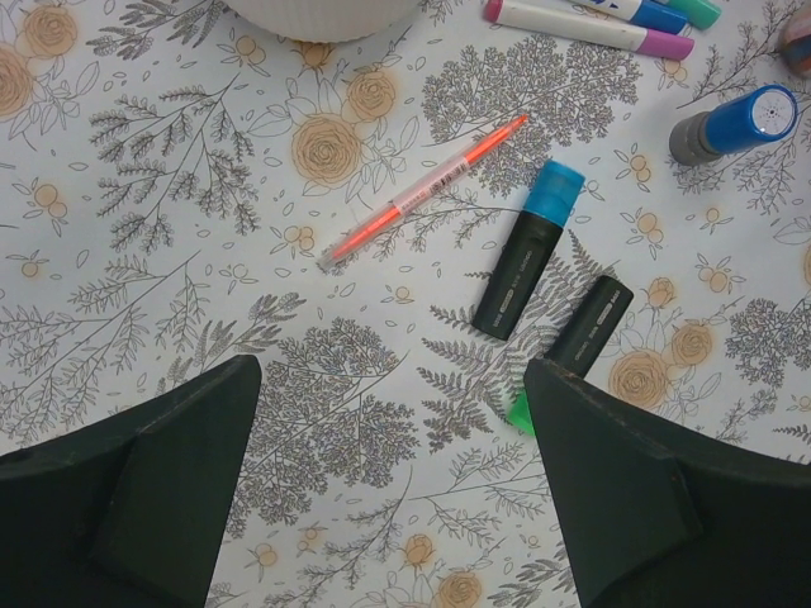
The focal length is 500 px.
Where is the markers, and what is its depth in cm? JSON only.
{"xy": [526, 251], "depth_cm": 28.3}
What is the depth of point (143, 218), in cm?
28.0
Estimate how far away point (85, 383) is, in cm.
28.5
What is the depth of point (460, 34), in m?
0.285
